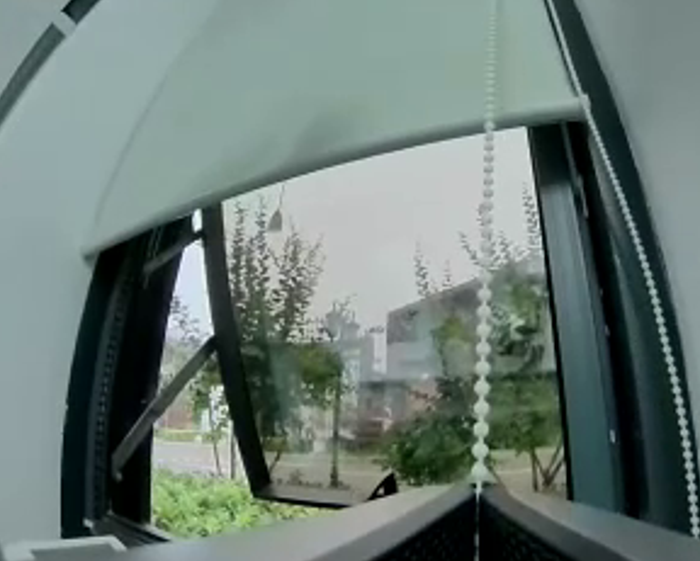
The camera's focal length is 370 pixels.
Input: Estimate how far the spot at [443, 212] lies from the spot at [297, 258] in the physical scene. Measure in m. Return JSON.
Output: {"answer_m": 0.285}
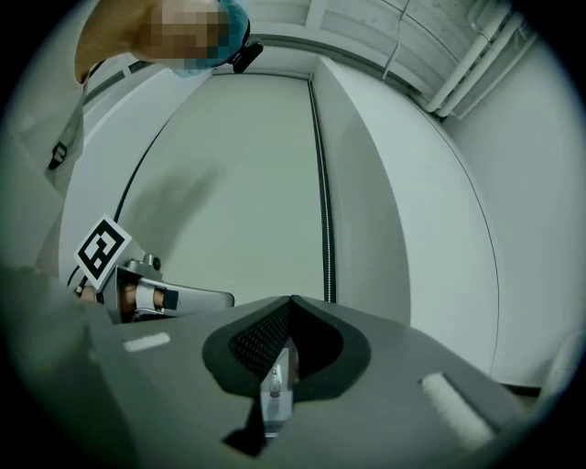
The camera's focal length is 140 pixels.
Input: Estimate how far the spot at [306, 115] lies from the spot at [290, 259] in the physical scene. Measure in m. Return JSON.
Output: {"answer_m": 0.648}
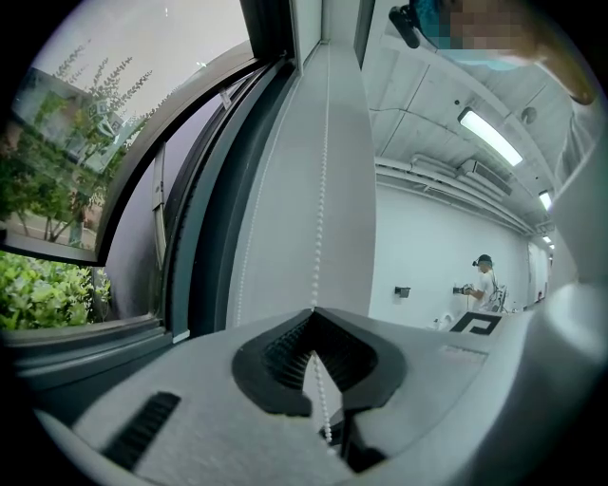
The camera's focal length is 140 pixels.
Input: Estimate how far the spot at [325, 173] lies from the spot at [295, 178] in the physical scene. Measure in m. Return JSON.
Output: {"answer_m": 0.054}
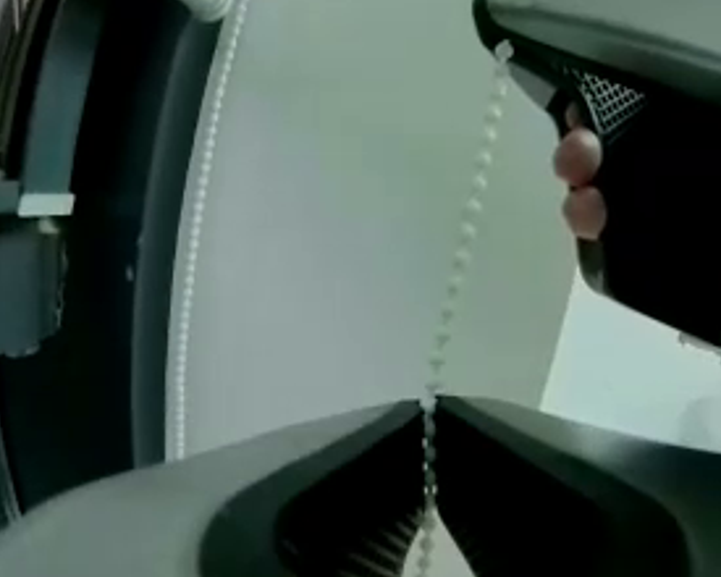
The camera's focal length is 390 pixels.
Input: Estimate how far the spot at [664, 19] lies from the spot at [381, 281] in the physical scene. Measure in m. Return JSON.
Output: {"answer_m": 0.176}
